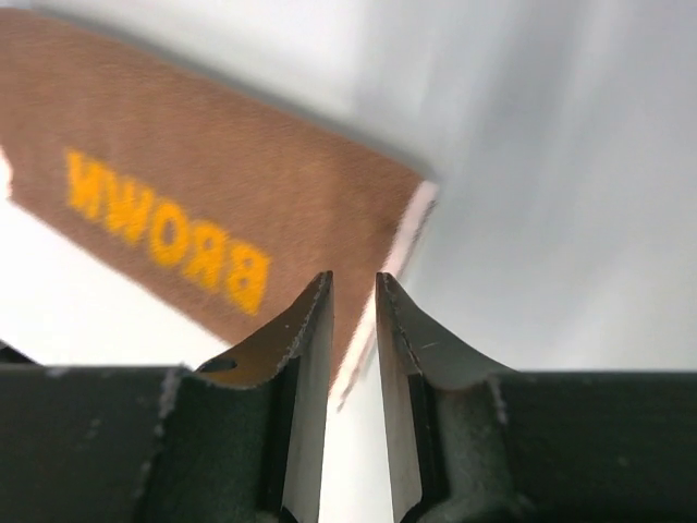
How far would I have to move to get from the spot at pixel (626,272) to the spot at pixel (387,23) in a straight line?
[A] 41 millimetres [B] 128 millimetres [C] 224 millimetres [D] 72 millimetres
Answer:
B
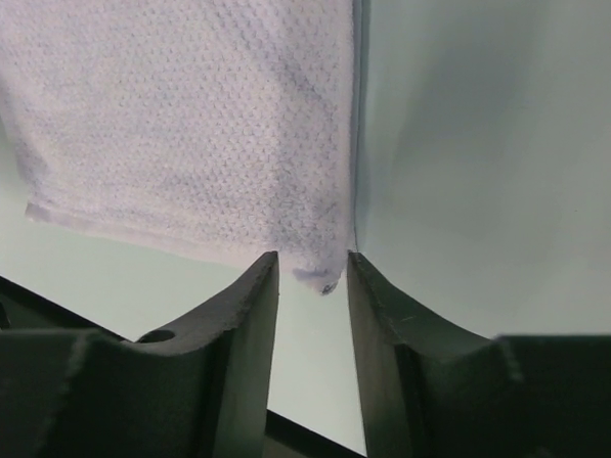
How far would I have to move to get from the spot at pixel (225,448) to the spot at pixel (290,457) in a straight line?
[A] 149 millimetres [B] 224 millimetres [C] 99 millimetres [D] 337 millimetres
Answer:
B
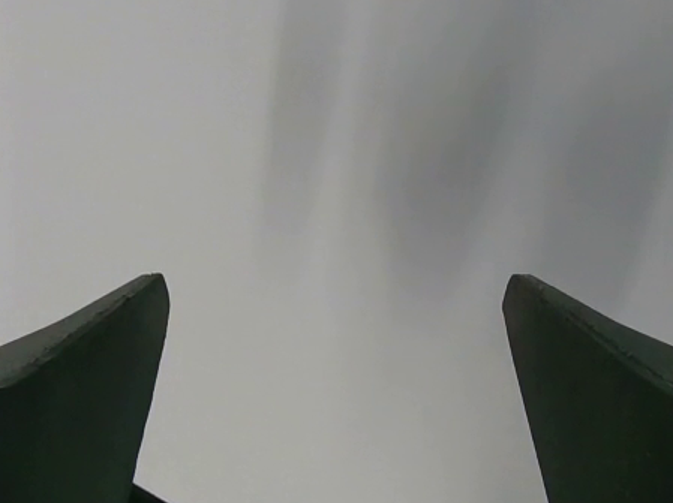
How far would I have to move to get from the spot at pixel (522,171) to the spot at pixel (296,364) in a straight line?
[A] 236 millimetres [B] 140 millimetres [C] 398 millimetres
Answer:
B
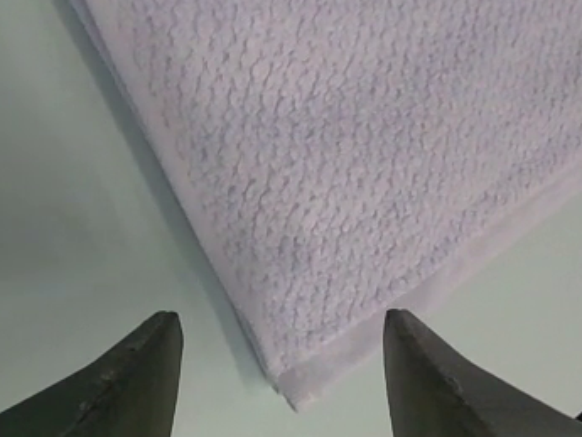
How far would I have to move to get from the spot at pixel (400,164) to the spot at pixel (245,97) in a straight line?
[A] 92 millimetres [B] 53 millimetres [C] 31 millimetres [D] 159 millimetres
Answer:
B
